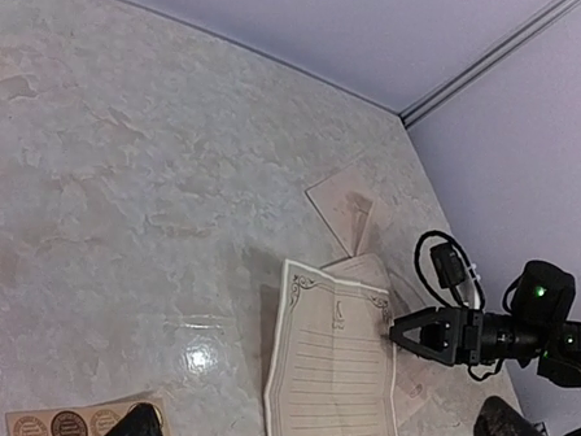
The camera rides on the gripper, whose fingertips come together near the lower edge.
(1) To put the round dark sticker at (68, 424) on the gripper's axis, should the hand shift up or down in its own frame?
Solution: Down
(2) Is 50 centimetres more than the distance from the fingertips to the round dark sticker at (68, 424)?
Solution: Yep
